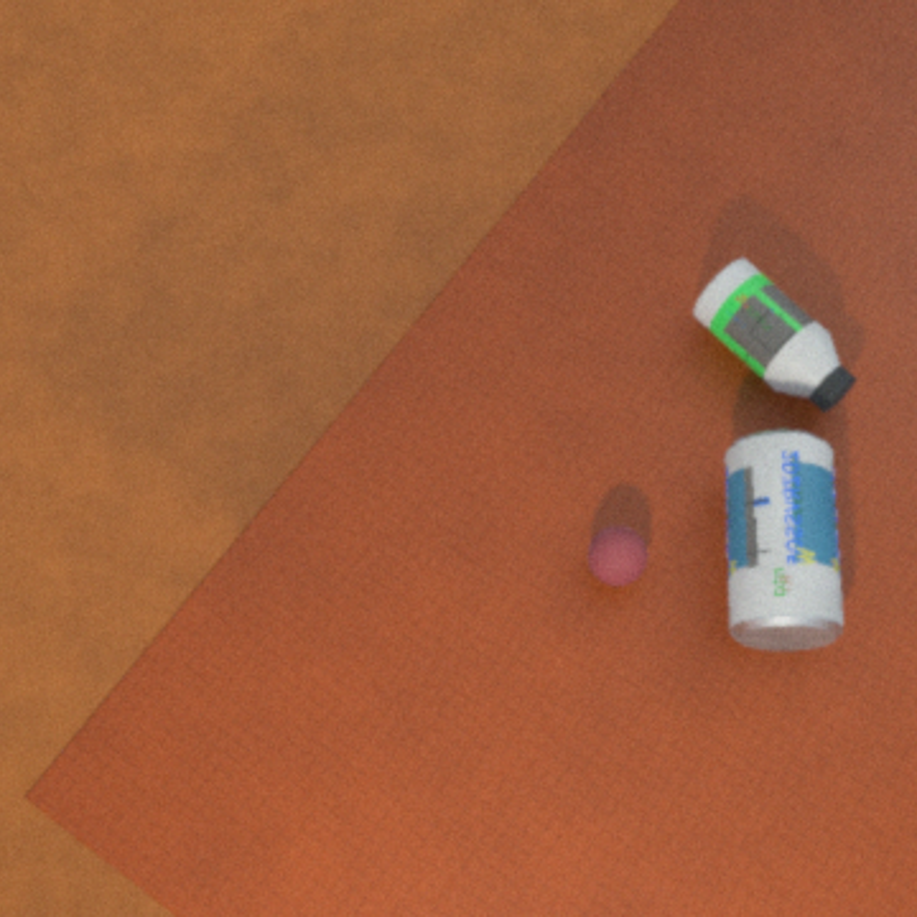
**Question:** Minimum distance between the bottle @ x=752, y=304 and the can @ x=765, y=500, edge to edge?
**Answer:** 3.2 centimetres

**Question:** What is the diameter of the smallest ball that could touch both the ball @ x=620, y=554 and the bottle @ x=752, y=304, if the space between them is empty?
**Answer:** 13.7 centimetres

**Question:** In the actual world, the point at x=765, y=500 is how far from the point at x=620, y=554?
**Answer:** 9.2 centimetres

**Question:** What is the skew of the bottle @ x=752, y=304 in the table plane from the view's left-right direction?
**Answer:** 49 deg

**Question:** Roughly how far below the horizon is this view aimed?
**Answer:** 67 deg

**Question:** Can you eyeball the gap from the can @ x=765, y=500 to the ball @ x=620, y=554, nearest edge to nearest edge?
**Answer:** 4.9 centimetres

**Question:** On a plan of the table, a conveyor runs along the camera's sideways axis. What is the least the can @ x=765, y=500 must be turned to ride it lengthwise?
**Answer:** 87 deg

